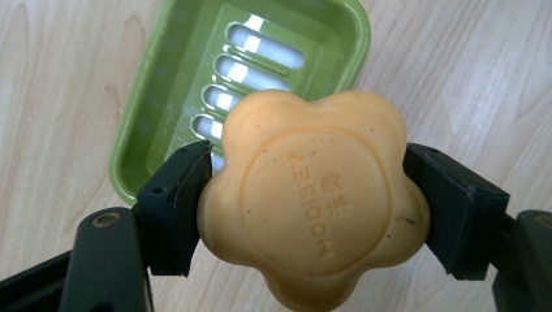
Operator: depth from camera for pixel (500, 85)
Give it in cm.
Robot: Approximately 15.6 centimeters
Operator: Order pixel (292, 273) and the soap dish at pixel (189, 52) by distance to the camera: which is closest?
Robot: Pixel (292, 273)
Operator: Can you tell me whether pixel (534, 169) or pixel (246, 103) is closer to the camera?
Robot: Pixel (246, 103)
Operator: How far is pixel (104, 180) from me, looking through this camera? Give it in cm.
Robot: Approximately 17.4 centimeters
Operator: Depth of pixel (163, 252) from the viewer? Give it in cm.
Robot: Approximately 6.7 centimeters
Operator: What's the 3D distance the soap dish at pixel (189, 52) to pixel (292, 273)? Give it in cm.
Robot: Approximately 12.3 centimeters
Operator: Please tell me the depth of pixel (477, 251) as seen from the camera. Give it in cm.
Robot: Approximately 6.3 centimeters
